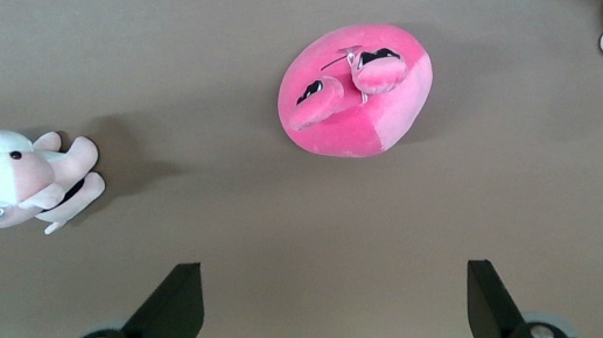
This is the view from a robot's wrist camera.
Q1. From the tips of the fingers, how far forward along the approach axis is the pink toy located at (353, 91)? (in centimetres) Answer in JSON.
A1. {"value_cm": 29.6}

